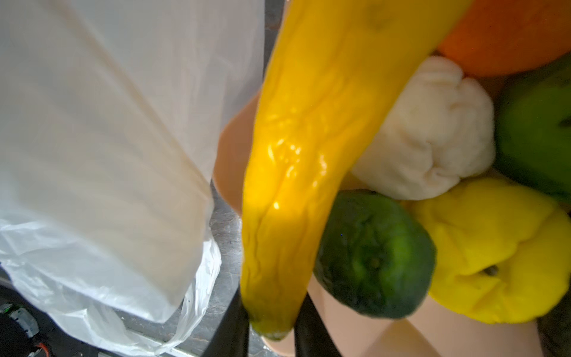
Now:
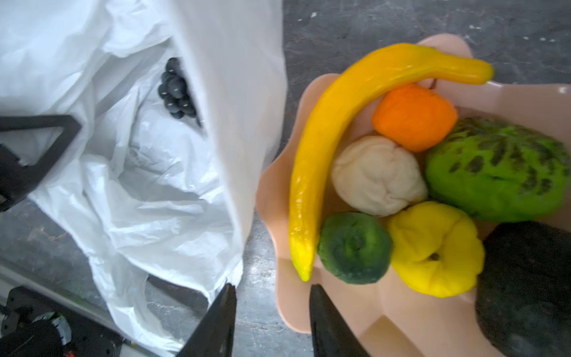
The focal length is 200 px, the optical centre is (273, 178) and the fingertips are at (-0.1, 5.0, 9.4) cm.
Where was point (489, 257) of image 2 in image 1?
out of view
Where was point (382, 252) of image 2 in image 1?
[420, 276]
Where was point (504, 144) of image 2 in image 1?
out of view
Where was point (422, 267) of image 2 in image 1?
[469, 286]
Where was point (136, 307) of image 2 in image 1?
[93, 307]
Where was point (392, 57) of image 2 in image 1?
out of view
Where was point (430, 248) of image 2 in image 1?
[490, 257]
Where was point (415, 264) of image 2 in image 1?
[458, 281]
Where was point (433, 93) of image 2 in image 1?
out of view
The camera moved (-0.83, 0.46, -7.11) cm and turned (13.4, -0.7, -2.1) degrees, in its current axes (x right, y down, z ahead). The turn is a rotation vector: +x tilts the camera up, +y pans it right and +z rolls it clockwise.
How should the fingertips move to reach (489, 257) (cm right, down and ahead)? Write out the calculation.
Same point in image 1: out of view, so can't triangulate
Depth ~ 14.6 cm
Right of the camera ~ 15.8 cm
Down from the camera ~ 5.4 cm
Offset = (right, down, depth) - fingertips = (15.8, 5.4, 14.6) - (-0.1, 5.0, 9.4) = (15.9, 0.4, 5.2) cm
Between the fingers? no
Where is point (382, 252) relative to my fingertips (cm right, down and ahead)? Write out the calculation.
Same point in image 1: (420, 276)
Lens distortion: small
Without the rotation = (420, 276) rotated by (-13.4, 0.7, 2.1) degrees = (444, 351)
Shift in y = 351 - 252 = 99 px
Pixels from centre = 351 - 178 = 173 px
Depth = (focal length * move down - pixels from centre * move ahead) / shift = (200 * 0.46 - 173 * (-7.11)) / 99 = (92 - (-1230.03)) / 99 = 1322.03 / 99 = 13.4 cm
Right of the camera ~ 7.4 cm
Down from the camera ~ 4.6 cm
Offset = (right, down, depth) - fingertips = (7.4, 4.6, 13.4) - (-0.1, 5.0, 9.4) = (7.5, -0.4, 4.0) cm
Between the fingers? no
